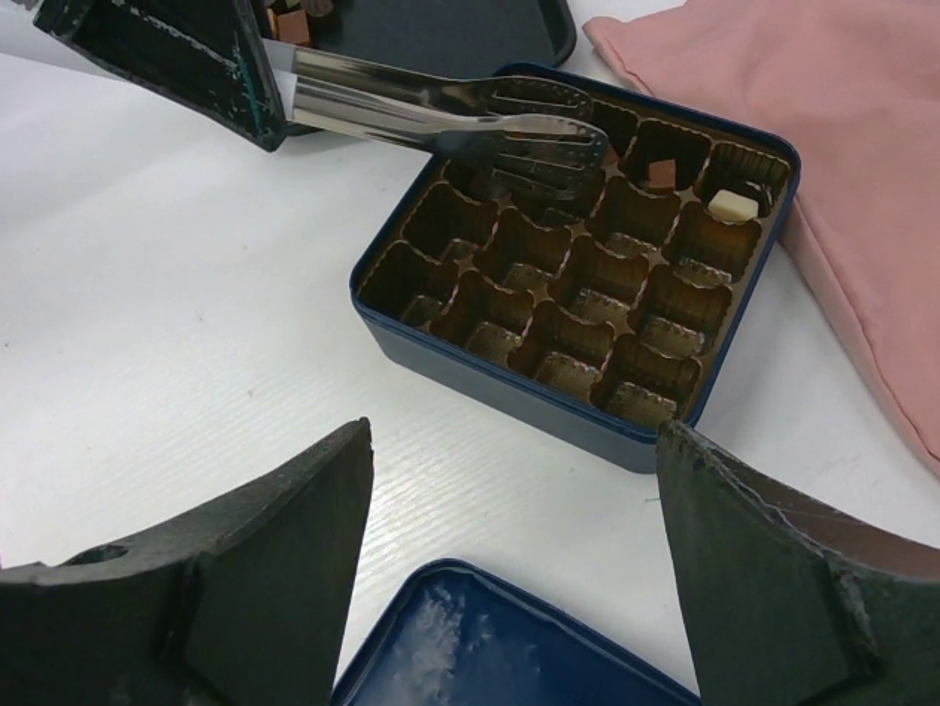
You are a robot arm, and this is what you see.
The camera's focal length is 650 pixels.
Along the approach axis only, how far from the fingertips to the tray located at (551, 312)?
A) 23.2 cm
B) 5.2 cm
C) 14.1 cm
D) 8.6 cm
C

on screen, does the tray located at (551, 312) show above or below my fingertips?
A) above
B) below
A

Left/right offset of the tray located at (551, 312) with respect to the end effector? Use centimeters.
Right: 1.8 cm

